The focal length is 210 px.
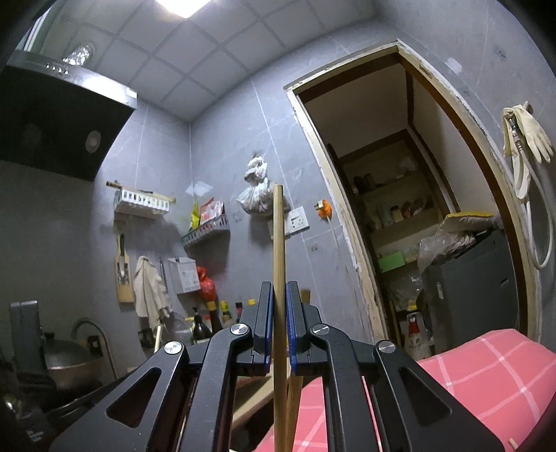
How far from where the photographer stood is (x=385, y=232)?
1854 mm

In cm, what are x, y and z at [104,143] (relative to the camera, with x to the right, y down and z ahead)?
(-60.9, -31.5, 52.5)

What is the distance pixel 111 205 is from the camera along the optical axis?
73.6cm

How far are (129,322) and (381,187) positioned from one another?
217.0 cm

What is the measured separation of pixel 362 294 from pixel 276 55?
1.449 meters

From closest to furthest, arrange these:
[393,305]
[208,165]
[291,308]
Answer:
[291,308]
[208,165]
[393,305]

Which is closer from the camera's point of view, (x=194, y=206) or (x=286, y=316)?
(x=286, y=316)

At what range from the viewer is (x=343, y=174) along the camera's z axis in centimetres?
162.9

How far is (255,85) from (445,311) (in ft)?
5.647

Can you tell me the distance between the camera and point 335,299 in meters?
0.740

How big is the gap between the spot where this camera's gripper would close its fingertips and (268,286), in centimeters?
1.7

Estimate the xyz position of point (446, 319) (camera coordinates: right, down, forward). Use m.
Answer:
(0.945, 0.482, 0.830)

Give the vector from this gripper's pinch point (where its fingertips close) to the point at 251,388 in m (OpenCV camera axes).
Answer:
(-0.068, 0.384, 0.332)

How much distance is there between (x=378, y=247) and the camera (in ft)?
6.121

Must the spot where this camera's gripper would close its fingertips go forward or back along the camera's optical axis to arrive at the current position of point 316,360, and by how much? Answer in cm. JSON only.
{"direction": "back", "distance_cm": 6.2}

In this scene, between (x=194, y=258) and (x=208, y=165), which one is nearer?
(x=194, y=258)

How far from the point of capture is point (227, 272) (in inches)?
39.61

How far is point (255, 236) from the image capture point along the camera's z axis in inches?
37.28

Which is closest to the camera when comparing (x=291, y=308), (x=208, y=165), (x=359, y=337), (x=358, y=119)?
(x=291, y=308)

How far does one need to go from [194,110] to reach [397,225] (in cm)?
200.1

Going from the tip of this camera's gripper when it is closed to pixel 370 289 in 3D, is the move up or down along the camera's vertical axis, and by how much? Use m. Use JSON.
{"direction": "down", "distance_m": 0.167}

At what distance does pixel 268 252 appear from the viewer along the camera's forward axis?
90.2cm

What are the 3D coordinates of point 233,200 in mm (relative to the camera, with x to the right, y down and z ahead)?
(-211, -160, 1043)

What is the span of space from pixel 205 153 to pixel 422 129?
1.771 meters

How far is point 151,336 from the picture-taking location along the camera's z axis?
2.168 ft

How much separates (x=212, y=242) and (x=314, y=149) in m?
0.678
